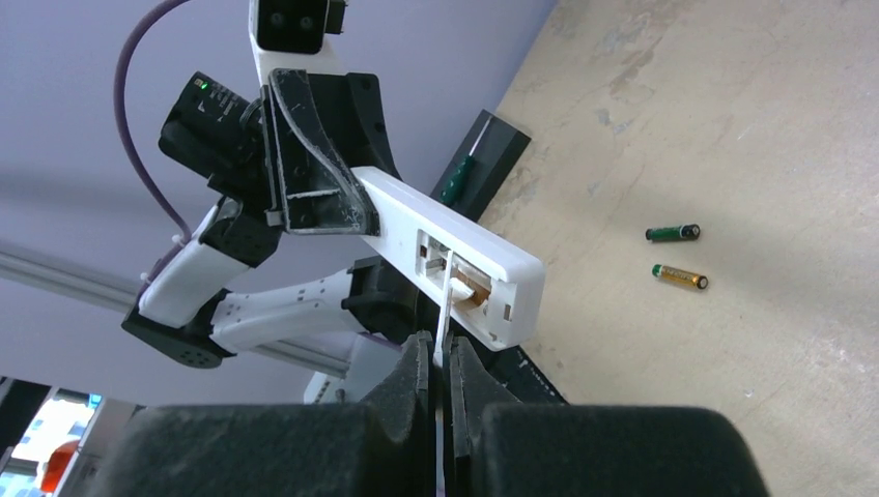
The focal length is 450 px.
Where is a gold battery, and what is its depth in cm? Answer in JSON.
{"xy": [667, 273], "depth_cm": 34.6}
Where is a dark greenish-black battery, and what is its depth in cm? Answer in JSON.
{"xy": [676, 233], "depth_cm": 35.4}
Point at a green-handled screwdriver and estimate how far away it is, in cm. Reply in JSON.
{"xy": [453, 191], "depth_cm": 66.4}
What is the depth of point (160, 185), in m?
0.664
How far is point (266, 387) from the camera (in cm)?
88.8
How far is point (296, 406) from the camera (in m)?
0.033
